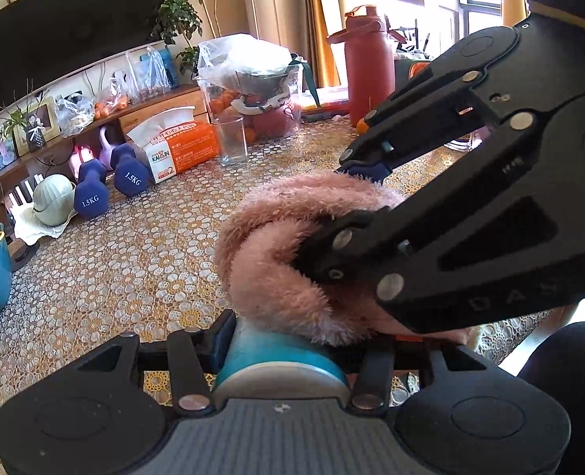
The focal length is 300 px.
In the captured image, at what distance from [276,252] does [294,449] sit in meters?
0.060

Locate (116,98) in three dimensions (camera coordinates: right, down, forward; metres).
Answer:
(-0.993, -0.803, 1.340)

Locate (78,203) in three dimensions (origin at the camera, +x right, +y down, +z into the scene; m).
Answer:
(-0.338, -0.056, 0.378)

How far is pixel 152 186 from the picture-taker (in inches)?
18.25

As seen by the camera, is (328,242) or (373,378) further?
(328,242)

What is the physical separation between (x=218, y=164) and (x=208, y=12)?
1.541 m

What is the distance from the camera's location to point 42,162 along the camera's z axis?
128.4 centimetres

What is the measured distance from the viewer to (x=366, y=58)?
48.1 centimetres

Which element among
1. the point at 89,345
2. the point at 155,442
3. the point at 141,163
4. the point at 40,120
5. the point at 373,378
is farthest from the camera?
the point at 40,120

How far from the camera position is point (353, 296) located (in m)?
0.092

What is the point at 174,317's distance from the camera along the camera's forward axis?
0.804 feet

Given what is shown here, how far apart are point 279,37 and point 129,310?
1.730 meters

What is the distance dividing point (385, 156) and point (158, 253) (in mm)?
288

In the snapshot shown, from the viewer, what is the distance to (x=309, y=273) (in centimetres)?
9.4

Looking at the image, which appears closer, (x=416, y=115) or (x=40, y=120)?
(x=416, y=115)

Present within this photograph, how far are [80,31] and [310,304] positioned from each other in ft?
6.539

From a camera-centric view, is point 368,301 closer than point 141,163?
Yes

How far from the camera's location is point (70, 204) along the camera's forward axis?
393 millimetres

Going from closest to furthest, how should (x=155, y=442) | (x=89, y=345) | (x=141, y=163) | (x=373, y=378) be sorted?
1. (x=155, y=442)
2. (x=373, y=378)
3. (x=89, y=345)
4. (x=141, y=163)

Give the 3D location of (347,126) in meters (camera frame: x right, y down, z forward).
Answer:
(0.119, -0.238, 0.597)

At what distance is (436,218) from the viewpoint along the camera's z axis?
0.215 ft

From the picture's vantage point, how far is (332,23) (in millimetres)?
1321

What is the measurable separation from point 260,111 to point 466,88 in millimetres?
493
